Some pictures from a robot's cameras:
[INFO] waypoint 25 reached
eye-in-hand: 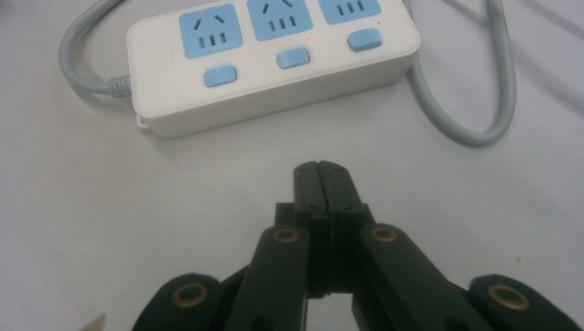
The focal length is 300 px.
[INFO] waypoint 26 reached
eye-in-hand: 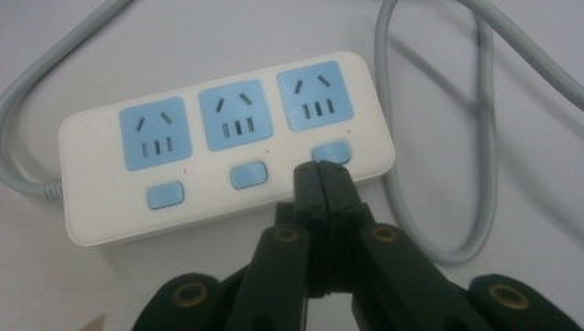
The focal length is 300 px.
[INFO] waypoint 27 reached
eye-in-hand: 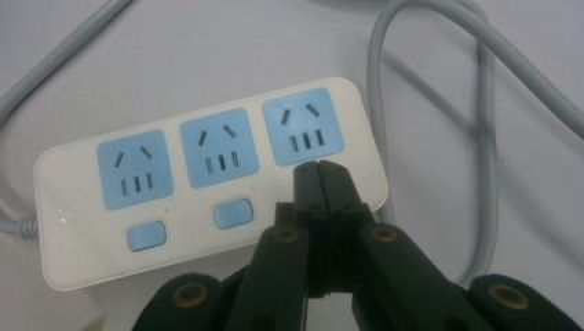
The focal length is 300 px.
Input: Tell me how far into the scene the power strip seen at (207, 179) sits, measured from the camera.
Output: Estimated at 14.3 cm.
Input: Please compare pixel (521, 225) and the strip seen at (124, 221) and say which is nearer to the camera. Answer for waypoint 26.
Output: It's the strip seen at (124, 221).
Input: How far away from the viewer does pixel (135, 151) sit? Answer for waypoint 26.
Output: Close to 15.1 cm.
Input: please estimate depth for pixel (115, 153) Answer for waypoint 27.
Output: It's 14.7 cm away.
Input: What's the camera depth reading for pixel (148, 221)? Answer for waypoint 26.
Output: Around 14.5 cm.
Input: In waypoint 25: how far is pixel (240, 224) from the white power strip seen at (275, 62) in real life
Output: The distance is about 9.3 cm.
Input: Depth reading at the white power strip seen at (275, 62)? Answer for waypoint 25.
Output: Somewhere near 16.8 cm.
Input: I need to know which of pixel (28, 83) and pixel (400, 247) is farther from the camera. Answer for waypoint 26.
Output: Pixel (28, 83) sits farther back.
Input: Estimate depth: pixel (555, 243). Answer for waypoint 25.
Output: About 16.0 cm.
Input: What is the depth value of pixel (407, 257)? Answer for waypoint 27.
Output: Maybe 6.4 cm.
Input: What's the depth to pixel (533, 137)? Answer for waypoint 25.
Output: The camera is 17.9 cm from pixel (533, 137).
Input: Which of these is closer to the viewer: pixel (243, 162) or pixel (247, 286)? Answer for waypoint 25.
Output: Pretty sure it's pixel (247, 286).
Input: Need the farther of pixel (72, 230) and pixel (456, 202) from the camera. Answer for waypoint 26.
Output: Pixel (456, 202), it's more distant.
